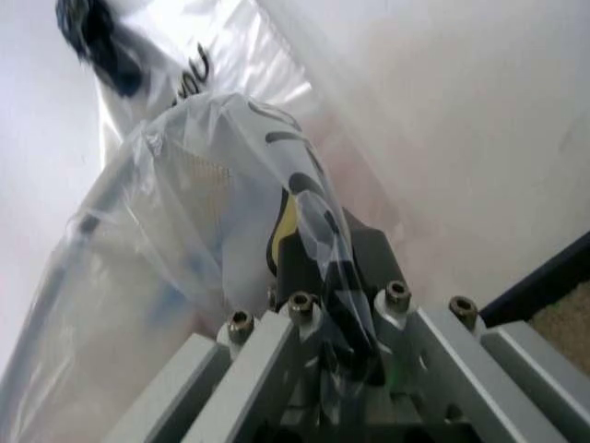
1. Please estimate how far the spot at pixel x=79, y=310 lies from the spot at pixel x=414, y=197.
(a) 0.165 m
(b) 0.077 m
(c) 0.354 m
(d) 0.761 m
(c) 0.354 m
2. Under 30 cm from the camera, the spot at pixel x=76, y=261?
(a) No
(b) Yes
(b) Yes
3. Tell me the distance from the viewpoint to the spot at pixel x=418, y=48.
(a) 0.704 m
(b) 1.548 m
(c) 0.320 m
(c) 0.320 m
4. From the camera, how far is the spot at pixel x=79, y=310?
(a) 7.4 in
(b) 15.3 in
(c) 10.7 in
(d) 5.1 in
(a) 7.4 in
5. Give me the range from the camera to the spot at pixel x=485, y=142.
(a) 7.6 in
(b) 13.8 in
(b) 13.8 in
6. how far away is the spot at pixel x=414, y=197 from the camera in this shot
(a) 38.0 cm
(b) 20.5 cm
(a) 38.0 cm
